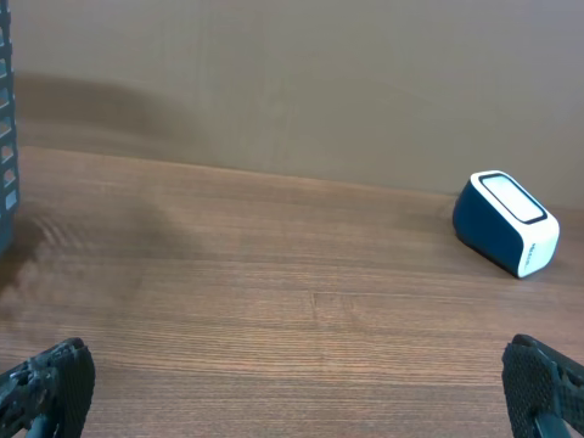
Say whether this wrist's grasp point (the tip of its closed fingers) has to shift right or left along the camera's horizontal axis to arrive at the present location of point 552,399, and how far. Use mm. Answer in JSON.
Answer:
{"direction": "right", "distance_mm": 49}

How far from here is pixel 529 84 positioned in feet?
1.89

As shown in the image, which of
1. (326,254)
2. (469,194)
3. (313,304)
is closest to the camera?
(313,304)

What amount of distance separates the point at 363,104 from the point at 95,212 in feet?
1.28

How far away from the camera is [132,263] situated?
388 mm

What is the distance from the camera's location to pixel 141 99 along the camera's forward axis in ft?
1.87

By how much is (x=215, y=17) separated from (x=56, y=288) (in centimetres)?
38.5

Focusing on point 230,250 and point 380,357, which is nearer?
point 380,357

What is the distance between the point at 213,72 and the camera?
55.4 cm

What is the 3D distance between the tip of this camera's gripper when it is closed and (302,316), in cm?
27.0

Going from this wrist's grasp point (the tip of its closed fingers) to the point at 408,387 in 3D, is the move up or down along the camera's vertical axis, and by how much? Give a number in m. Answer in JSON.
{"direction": "down", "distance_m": 0.098}

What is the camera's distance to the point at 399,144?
61.6 centimetres

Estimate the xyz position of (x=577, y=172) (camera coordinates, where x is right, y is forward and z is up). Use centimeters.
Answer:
(48.2, 65.2, 7.9)

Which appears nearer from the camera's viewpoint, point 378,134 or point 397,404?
point 397,404

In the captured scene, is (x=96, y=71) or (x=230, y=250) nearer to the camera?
(x=230, y=250)

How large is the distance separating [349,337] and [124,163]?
424 mm

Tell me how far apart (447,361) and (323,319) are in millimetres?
112

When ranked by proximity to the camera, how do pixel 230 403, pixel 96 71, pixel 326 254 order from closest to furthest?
pixel 230 403 → pixel 326 254 → pixel 96 71

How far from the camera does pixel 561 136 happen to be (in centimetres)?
61.9

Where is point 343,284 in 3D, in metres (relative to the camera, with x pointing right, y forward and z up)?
(0.054, 0.410, -0.068)

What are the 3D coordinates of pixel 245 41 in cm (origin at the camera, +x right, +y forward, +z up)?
(-6.3, 53.6, 24.0)

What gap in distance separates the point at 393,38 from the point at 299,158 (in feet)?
0.71

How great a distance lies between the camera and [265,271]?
41.0cm

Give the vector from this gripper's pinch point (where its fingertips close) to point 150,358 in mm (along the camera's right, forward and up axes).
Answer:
(-106, 198, -69)

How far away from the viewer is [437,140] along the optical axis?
616 mm

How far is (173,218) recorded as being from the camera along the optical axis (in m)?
0.47

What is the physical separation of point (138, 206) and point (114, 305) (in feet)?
0.59
